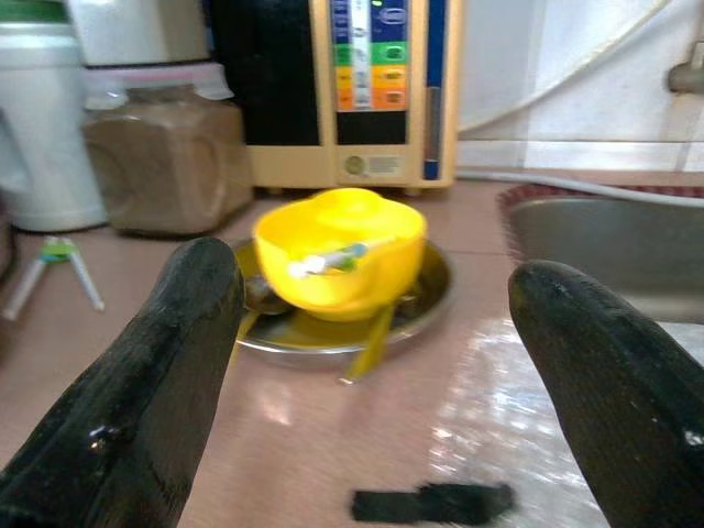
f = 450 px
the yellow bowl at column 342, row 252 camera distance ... 0.233 m.
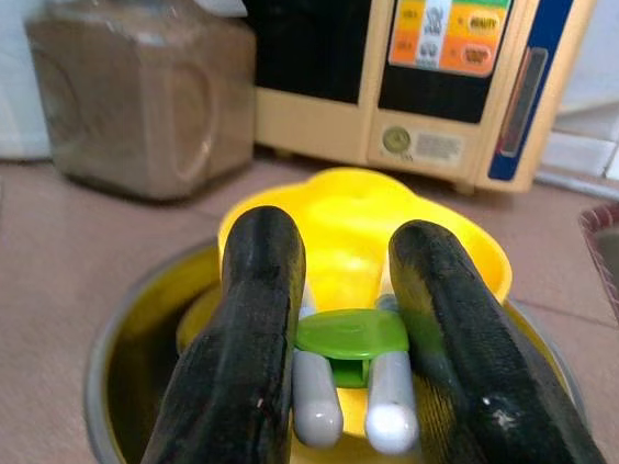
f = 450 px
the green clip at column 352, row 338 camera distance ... 0.084 m.
